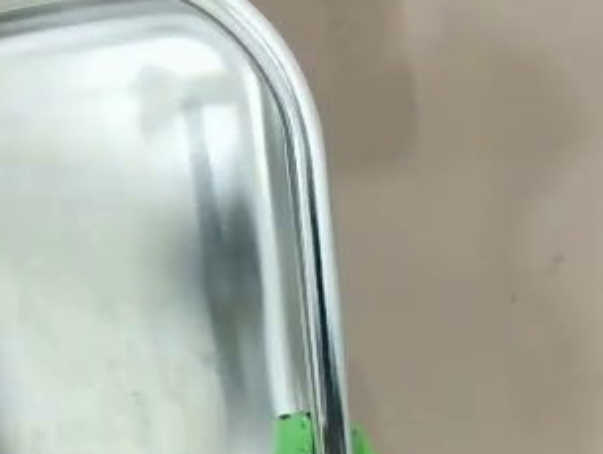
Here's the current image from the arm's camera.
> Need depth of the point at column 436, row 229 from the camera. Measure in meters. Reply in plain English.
In camera coordinates, the point at column 436, row 229 has a depth of 0.298m.
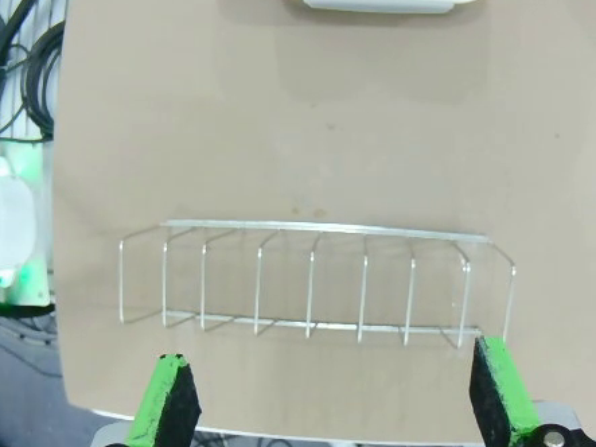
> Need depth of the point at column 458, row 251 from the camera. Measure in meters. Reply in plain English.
In camera coordinates, the point at column 458, row 251 has a depth of 0.426m.
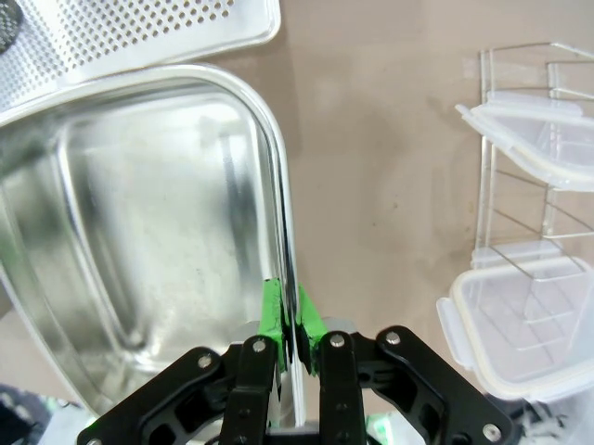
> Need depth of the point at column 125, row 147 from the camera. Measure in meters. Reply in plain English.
In camera coordinates, the point at column 125, row 147 has a depth of 0.276m.
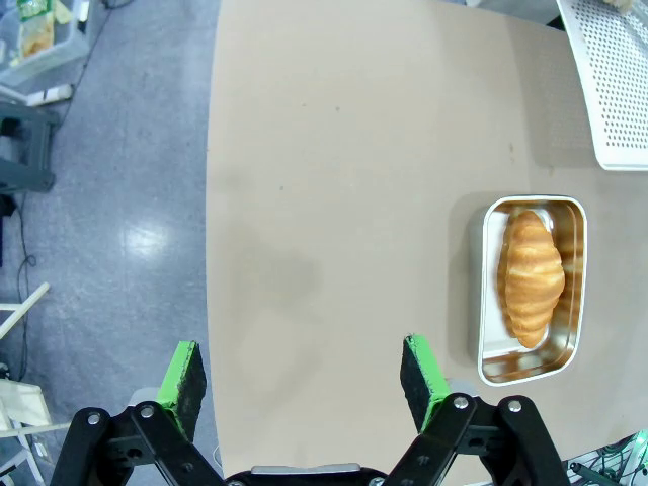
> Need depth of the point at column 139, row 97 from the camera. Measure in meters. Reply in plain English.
In camera coordinates, the point at column 139, row 97 has a depth of 1.150m.
